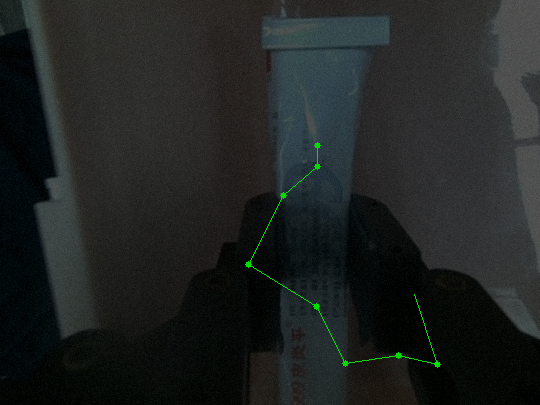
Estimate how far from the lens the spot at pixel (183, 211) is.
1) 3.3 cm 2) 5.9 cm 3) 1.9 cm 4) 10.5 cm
4)

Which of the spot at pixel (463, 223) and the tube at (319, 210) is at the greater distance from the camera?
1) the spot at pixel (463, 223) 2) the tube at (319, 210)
1)

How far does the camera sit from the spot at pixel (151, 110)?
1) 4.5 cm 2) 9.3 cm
2)

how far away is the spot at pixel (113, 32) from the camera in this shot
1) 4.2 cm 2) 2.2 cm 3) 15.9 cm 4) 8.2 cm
4)

